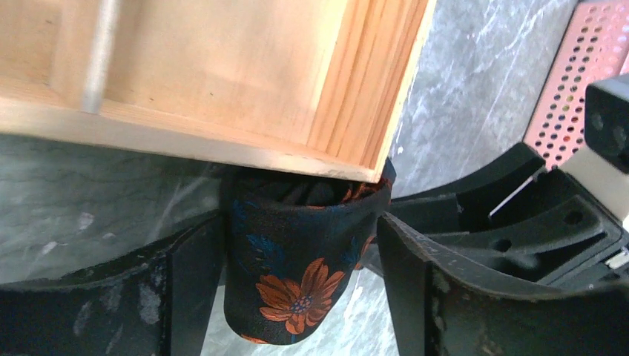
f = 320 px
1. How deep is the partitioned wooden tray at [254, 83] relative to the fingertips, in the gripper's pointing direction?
4.0 centimeters along the approach axis.
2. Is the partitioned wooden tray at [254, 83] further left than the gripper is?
yep
